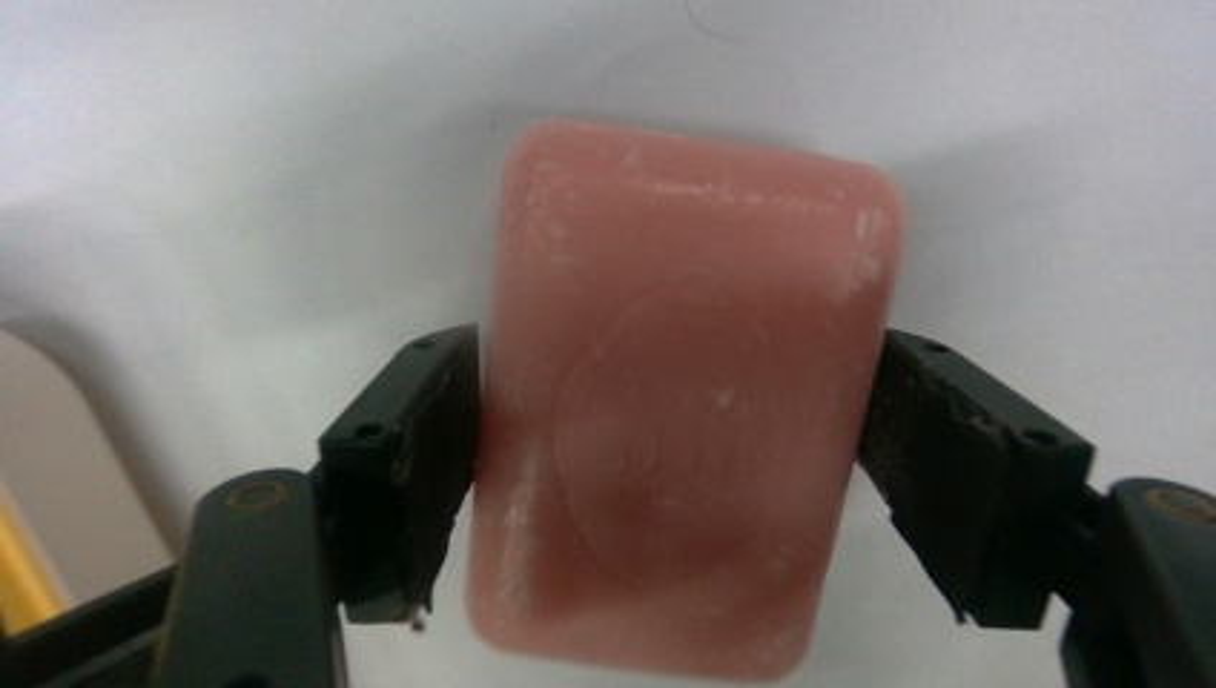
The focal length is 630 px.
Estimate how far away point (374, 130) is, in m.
0.102
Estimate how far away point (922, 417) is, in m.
0.076
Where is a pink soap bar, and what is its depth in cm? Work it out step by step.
Pixel: (698, 253)
Edge pixels: (486, 378), (858, 430)
Size in the image = √((858 − 486)² + (430 − 378)²) = 376 px
Actual size ≈ 4.8 cm
Distance from the camera = focal length × actual size / size in the image = 630 × 4.8 / 376 = 8.0 cm
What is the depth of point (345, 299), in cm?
10.8
